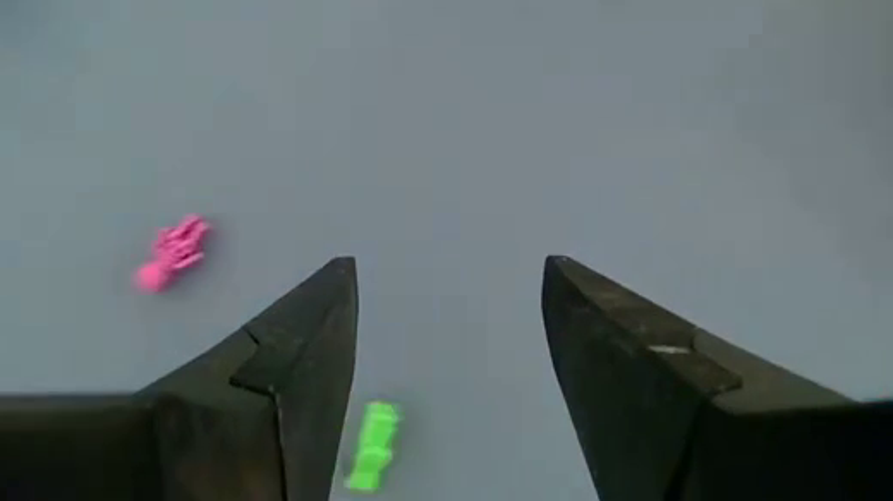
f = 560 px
The real width of the pink trinket seen at (x=174, y=254) is roughly 2cm.
Judging from the image, the pink trinket seen at (x=174, y=254) is about 3cm long.
Seen from the camera, the green trinket seen at (x=370, y=446) lies at a depth of 21cm.
